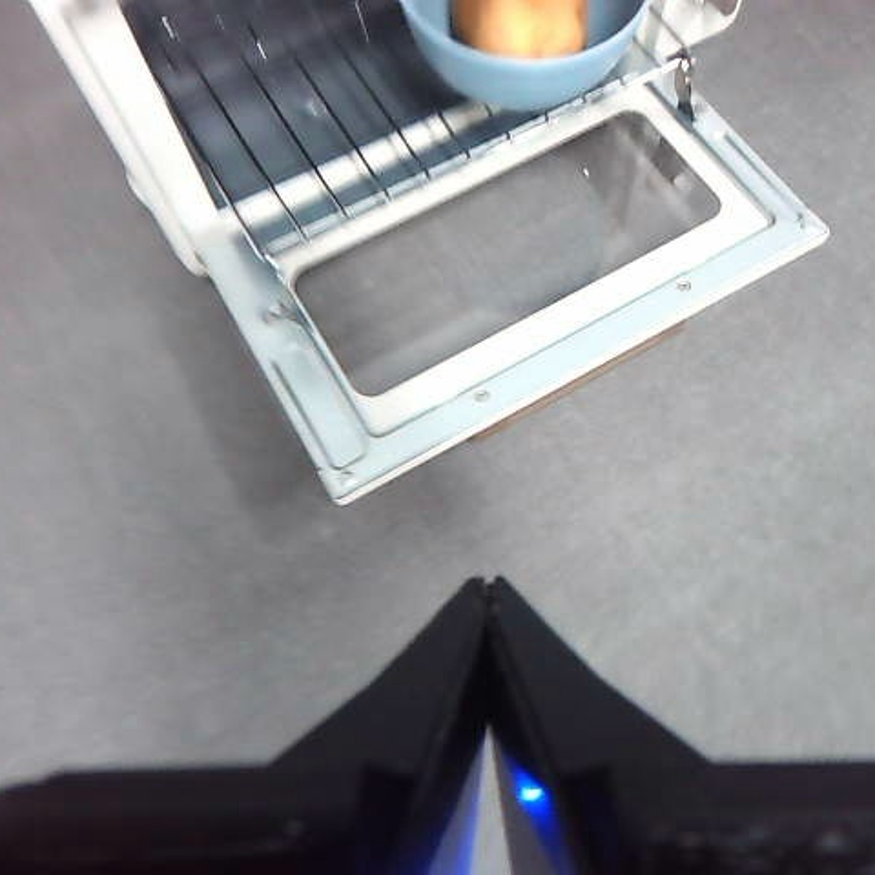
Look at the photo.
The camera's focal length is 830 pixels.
(1) how far sideways is the orange-brown potato from the tool tip
Solution: I'd say 1.5 cm right.
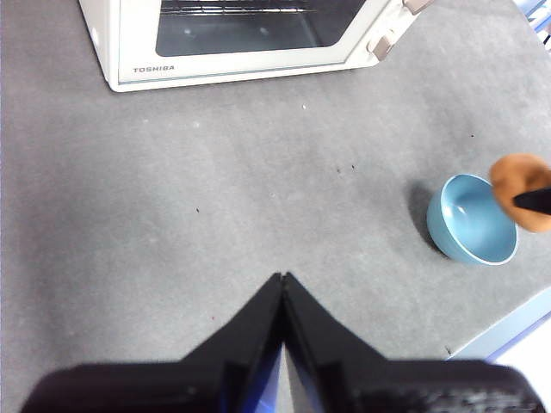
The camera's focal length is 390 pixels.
(2) how far sideways is the smooth orange-brown oval potato from the tool tip
Solution: I'd say 23.3 cm right.
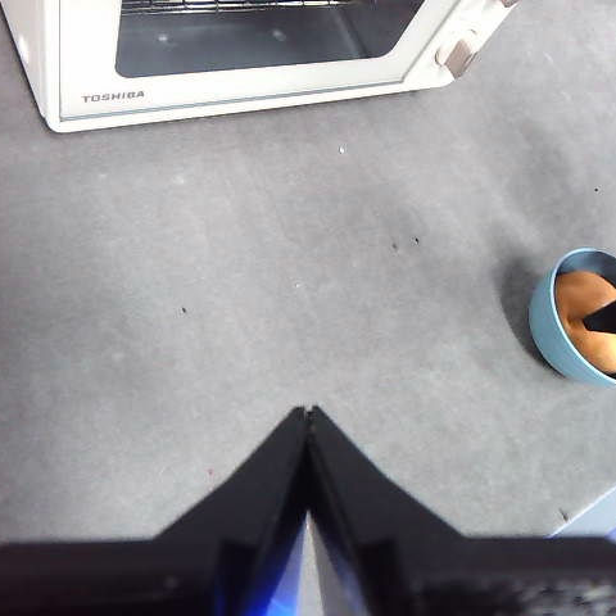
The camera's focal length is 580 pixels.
(3) how far sideways is the smooth orange-brown oval potato from the tool tip
Solution: I'd say 22.6 cm right.
